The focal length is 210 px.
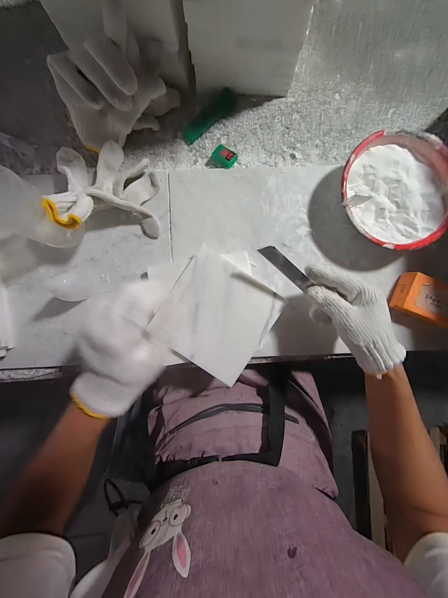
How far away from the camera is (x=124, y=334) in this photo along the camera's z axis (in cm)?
18.9

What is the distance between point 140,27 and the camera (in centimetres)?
25.9

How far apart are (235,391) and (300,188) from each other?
0.360 metres

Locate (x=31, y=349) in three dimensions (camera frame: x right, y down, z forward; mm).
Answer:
(-311, 83, 343)

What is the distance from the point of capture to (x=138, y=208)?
311mm

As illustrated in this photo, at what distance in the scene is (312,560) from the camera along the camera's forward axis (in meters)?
0.159

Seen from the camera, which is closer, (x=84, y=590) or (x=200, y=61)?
(x=84, y=590)

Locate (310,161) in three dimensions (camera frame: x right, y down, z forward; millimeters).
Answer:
(145, -229, 353)

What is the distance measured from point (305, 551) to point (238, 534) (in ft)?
0.174

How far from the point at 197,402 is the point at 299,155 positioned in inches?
17.65

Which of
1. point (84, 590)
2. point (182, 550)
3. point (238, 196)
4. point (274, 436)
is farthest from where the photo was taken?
point (238, 196)

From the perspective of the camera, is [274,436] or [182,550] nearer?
[182,550]

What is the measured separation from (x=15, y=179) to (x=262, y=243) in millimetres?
309

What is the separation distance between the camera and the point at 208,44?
0.287m

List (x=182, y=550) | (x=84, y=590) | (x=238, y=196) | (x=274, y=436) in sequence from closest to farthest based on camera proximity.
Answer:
1. (x=182, y=550)
2. (x=84, y=590)
3. (x=274, y=436)
4. (x=238, y=196)

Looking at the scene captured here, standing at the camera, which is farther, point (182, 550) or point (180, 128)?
point (180, 128)

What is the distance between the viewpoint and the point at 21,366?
0.337 metres

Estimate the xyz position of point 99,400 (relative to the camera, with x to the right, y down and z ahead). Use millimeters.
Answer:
(-121, 99, 205)

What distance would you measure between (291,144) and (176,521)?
51.5 centimetres

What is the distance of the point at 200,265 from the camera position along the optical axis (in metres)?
0.311

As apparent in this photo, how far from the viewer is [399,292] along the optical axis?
1.093 feet

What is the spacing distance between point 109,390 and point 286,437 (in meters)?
0.253

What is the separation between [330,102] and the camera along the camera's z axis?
35.6 centimetres
